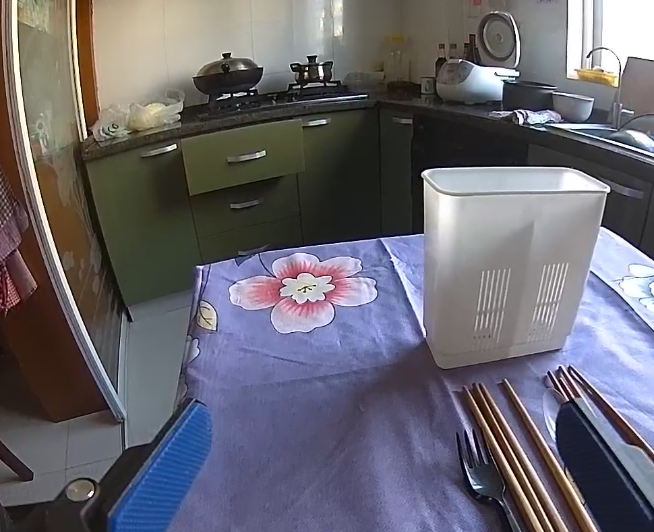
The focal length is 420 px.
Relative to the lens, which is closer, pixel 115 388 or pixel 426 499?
pixel 426 499

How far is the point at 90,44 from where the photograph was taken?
1.576 meters

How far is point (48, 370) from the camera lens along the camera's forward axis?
1.129 metres

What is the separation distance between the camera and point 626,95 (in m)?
1.087

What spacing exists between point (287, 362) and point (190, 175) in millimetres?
1305

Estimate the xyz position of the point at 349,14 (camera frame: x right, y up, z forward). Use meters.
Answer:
(0.084, 1.448, 2.076)

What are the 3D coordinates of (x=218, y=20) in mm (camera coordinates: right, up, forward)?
(-600, 1271, 1843)

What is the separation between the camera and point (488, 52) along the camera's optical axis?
1.558 m

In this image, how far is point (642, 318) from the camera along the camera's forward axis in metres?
0.360

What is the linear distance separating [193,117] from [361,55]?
3.607 feet

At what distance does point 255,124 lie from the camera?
1559 millimetres

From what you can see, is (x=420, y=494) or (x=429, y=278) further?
(x=429, y=278)

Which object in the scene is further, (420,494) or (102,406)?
(102,406)

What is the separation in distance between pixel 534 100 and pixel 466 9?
921mm

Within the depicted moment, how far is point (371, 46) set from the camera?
220.6 cm

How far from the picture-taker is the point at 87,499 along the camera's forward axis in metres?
0.064

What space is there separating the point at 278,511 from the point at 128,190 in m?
1.568
